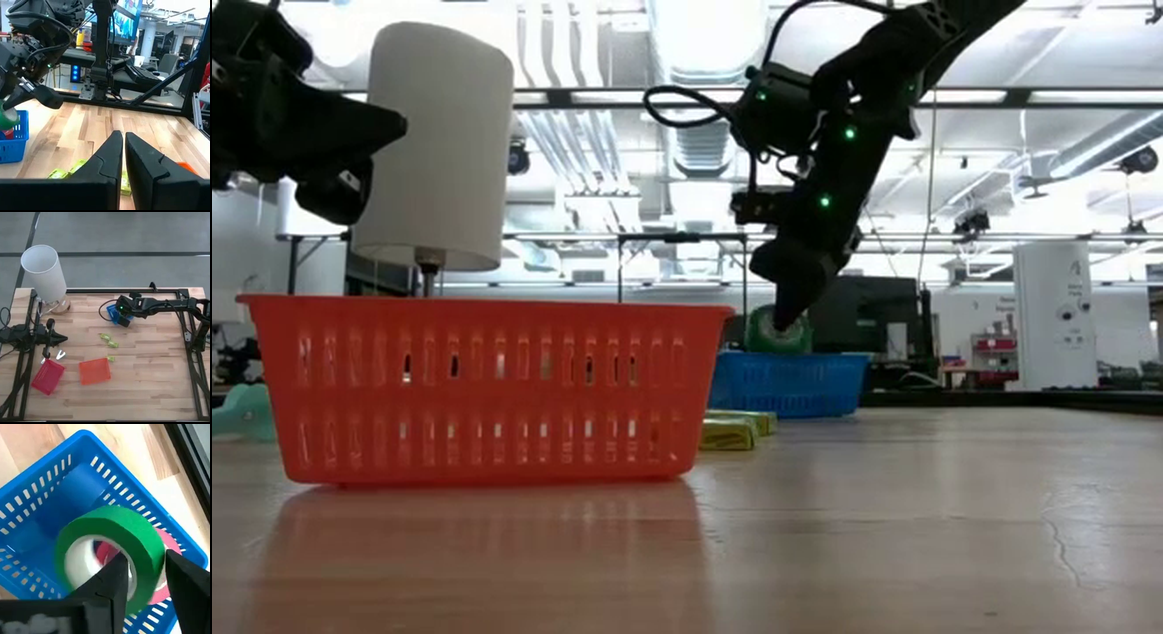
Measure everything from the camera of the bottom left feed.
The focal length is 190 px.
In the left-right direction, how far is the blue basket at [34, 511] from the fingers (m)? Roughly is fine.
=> left by 0.09m
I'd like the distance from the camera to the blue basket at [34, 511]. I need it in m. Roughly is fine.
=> 0.16m
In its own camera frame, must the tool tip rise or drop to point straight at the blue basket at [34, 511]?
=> up
